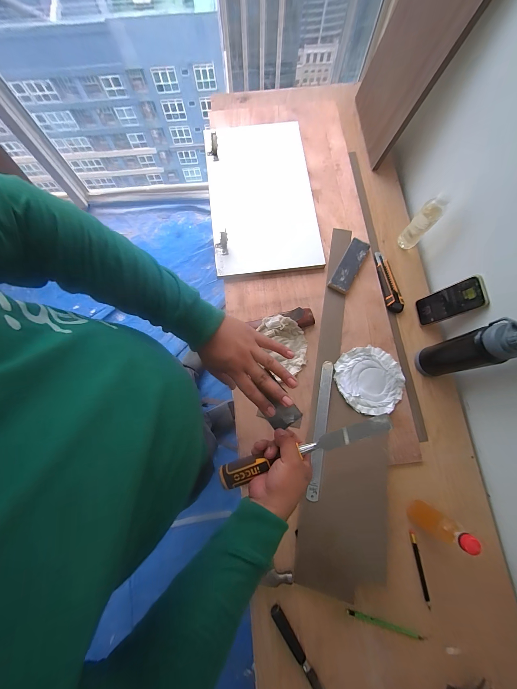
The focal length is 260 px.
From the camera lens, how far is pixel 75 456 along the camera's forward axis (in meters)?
0.180

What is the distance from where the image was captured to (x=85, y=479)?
178 millimetres

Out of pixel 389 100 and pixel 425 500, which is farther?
pixel 389 100

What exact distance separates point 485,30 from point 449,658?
1.344 meters

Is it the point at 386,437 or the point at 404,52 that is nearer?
the point at 386,437

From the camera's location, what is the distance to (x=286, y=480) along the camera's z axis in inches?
13.95

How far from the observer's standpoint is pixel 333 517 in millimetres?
609

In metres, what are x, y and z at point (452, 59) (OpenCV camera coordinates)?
(0.446, -0.655, 0.603)

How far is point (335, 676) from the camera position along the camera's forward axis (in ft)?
1.876

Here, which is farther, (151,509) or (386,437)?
(386,437)

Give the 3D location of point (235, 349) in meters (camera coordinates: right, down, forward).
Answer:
(-0.034, 0.008, 0.379)

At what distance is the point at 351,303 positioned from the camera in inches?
29.56

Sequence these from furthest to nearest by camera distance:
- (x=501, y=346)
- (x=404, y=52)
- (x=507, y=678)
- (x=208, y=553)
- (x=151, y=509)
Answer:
1. (x=404, y=52)
2. (x=507, y=678)
3. (x=501, y=346)
4. (x=208, y=553)
5. (x=151, y=509)

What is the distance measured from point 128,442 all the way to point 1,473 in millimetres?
85

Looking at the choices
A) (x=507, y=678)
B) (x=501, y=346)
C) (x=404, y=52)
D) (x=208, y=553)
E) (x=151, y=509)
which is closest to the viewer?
(x=151, y=509)

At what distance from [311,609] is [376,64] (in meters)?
1.533

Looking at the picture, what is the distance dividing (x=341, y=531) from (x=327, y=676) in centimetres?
29.9

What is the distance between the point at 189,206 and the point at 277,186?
80.4 centimetres

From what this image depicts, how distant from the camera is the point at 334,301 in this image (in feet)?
2.476

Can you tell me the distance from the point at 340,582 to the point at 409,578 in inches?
6.93

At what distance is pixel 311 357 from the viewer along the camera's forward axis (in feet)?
2.382

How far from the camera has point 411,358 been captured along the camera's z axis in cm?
72.9

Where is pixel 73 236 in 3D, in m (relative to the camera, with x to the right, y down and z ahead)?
(-0.206, -0.120, 0.292)
